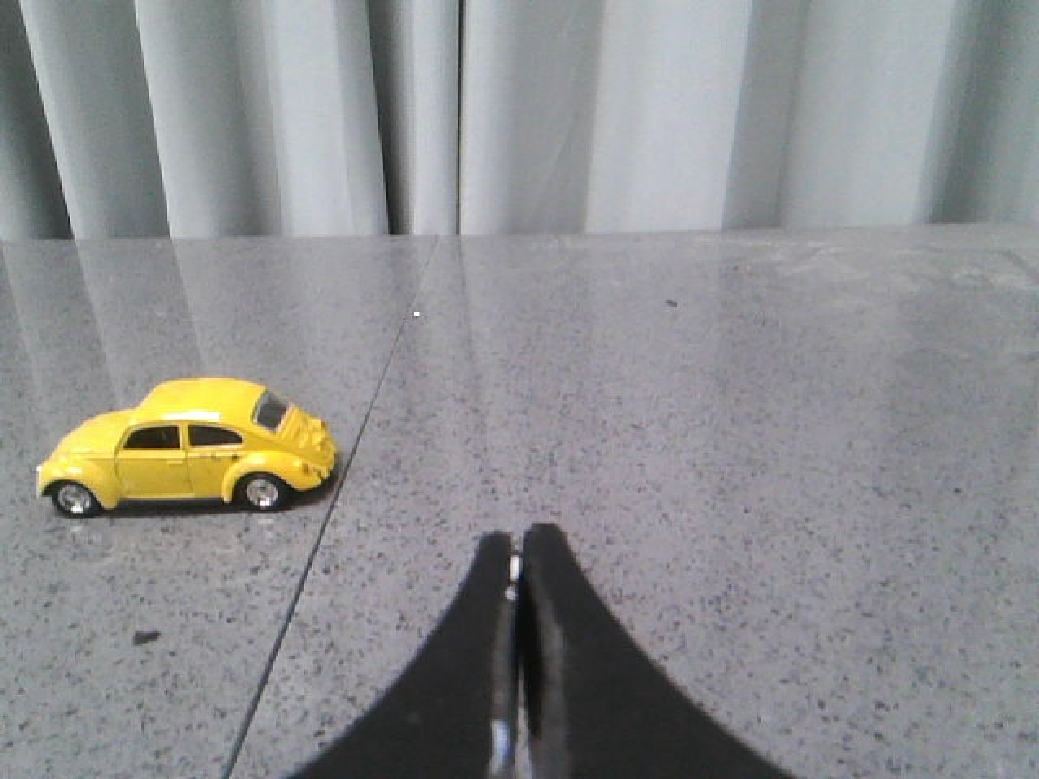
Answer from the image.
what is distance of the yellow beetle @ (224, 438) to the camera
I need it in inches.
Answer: 11.5 in
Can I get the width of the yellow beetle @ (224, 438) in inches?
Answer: 1.8 in
